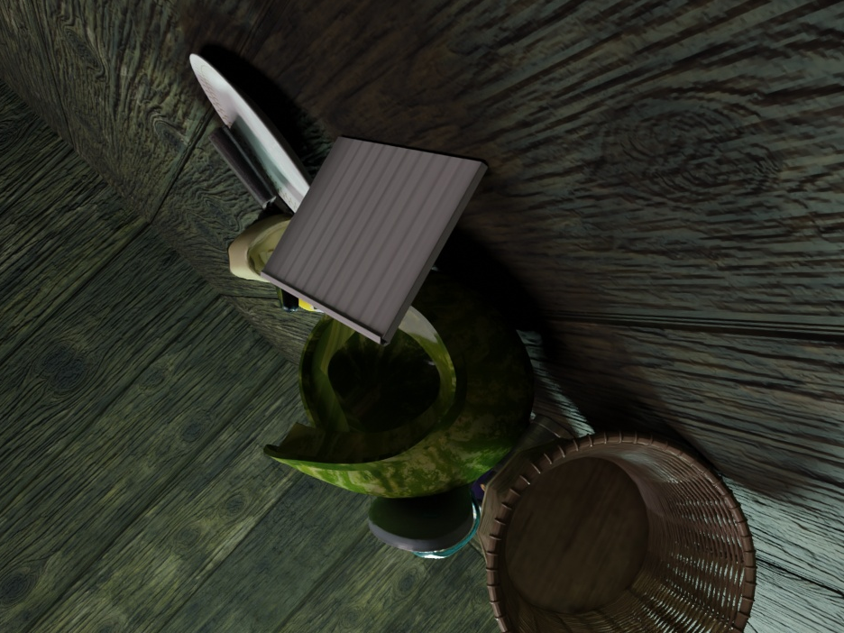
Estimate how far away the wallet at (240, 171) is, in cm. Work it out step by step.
Endpoints: (214, 130), (270, 204)
Actual size ≈ 10.9 cm
Size in the image = √((270 - 214)² + (204 - 130)²) = 93 px
Focal length ≈ 830 px
Distance from the camera = focal length × actual size / size in the image = 830 × 10.9 / 93 = 97.3 cm
